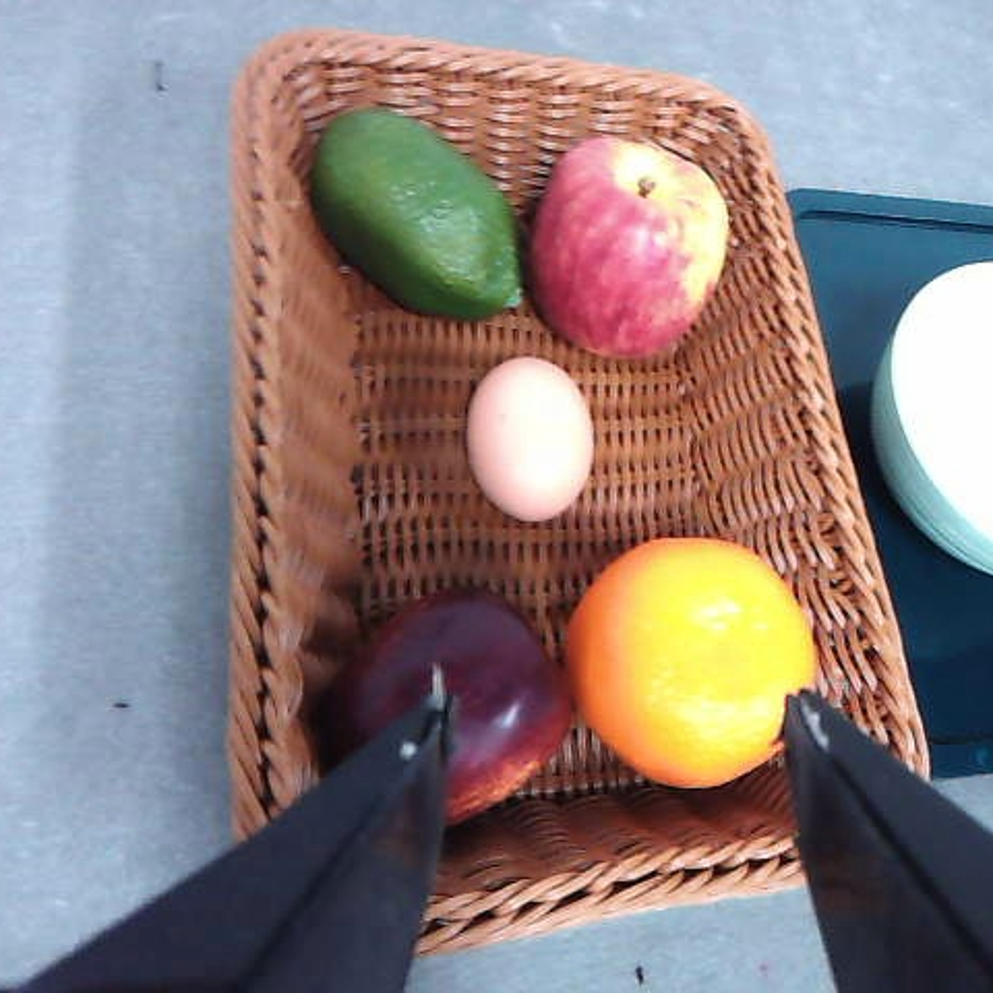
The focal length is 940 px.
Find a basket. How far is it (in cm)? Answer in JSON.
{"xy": [360, 512], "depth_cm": 32.6}
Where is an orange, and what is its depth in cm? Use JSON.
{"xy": [687, 640], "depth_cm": 27.6}
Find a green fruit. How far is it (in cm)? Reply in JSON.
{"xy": [406, 207], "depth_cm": 31.6}
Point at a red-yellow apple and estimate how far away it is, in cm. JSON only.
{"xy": [627, 253], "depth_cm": 31.8}
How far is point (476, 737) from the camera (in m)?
0.25
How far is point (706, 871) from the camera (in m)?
0.26
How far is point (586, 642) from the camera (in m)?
0.28
